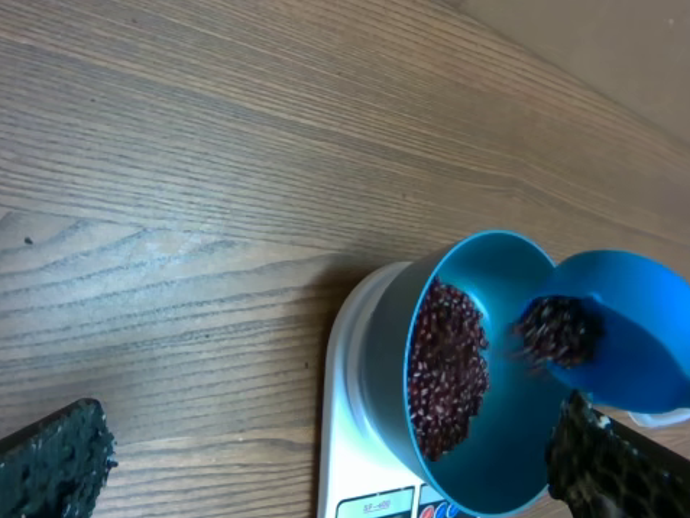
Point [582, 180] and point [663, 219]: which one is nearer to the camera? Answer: Point [582, 180].
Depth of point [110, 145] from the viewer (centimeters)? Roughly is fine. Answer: 26 cm.
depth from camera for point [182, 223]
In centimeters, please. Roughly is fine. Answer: 28 cm.
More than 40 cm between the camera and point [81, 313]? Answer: No.
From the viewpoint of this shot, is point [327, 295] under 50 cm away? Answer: Yes.
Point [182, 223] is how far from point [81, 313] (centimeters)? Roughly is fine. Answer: 7 cm.
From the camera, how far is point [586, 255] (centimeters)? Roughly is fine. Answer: 24 cm.
